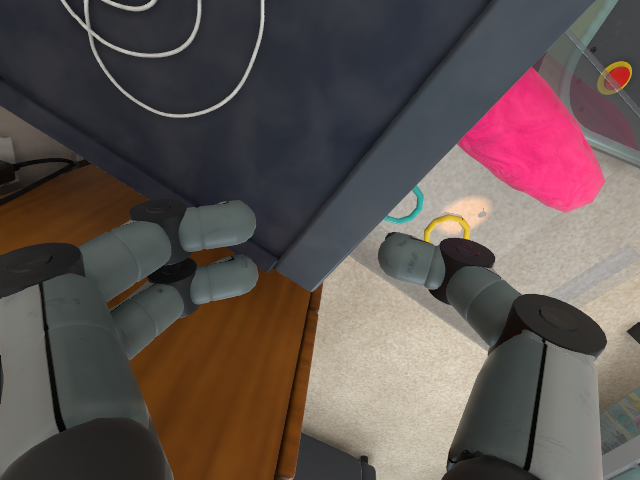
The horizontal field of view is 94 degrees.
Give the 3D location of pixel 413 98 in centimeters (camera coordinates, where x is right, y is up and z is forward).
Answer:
(6.3, 9.5, 20.1)

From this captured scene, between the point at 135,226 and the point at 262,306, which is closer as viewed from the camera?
the point at 135,226

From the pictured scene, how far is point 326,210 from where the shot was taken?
24.6 centimetres

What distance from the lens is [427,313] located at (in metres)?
1.08

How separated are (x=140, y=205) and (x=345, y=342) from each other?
3.928 ft

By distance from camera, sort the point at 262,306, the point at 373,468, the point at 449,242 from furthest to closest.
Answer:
the point at 373,468 > the point at 262,306 > the point at 449,242

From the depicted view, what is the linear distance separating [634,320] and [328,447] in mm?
1363

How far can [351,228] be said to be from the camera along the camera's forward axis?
251 millimetres

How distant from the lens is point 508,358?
6.6 centimetres

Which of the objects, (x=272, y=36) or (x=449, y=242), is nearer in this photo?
(x=449, y=242)

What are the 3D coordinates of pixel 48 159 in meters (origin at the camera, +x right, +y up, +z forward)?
(-0.420, 0.124, 0.461)

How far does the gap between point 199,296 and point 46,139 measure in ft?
1.89

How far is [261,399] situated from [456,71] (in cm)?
32.5

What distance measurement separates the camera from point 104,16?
200 millimetres

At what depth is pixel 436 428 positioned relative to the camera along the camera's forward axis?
1.43 metres

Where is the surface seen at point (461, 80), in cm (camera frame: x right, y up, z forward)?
(9.1, 10.2, 19.1)

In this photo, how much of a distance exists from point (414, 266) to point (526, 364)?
4.7cm

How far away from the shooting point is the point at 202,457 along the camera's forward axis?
0.807ft

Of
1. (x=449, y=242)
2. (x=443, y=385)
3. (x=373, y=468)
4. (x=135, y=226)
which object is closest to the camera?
(x=135, y=226)

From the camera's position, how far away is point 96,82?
22.1 cm

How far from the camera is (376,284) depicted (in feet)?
3.43

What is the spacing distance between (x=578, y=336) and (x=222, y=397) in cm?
29.9
